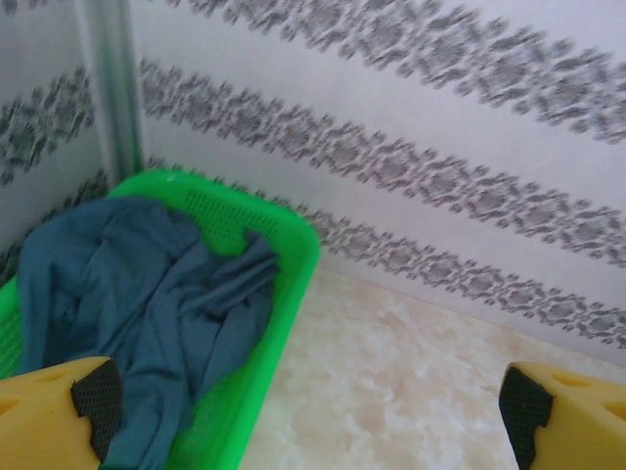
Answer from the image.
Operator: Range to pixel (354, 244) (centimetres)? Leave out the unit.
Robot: 54.6
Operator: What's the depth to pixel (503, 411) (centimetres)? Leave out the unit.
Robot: 9.5
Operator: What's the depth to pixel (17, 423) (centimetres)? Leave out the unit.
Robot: 6.4
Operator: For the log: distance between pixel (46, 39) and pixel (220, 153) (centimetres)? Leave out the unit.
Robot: 20.7
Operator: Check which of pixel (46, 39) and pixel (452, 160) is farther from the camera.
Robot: pixel (452, 160)
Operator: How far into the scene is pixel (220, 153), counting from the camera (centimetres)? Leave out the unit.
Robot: 49.3
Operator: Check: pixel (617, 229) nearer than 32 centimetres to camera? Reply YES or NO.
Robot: NO
